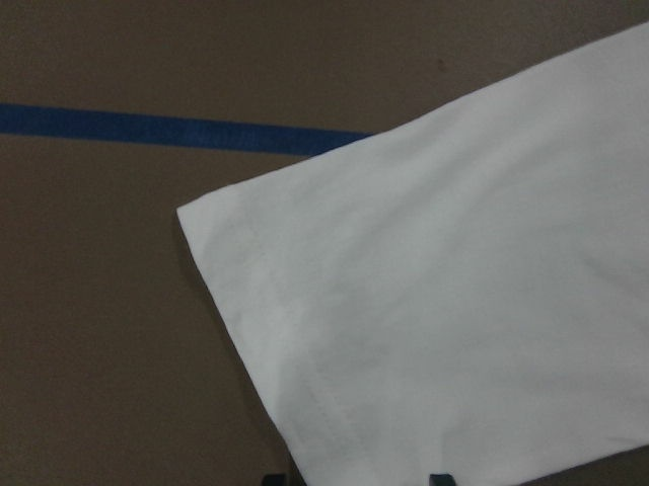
<question>I want to know how far the cuff at x=304, y=335 is from the camera. In cm, please.</question>
<answer>Depth: 16.0 centimetres.</answer>
<question>is the spot at pixel x=137, y=352 closer than 30 centimetres to the camera</question>
<answer>yes</answer>
<question>Let me know the depth of the spot at pixel x=601, y=448. In cm, please.</question>
<answer>17.1 centimetres.</answer>
<question>the depth at the spot at pixel x=172, y=371? In cm, please.</question>
<answer>I'd estimate 15.5 centimetres.</answer>
<question>What's the range from the camera to the spot at pixel x=127, y=141? In cm, please.</question>
<answer>Roughly 15.7 centimetres from the viewpoint.</answer>
<question>From this vantage point, how far off is the spot at pixel x=58, y=32? In cm, please.</question>
<answer>The camera is 15.7 centimetres from the spot at pixel x=58, y=32.</answer>
<question>For this image, is the spot at pixel x=199, y=249 less than 8 centimetres away from the camera?</question>
<answer>no</answer>
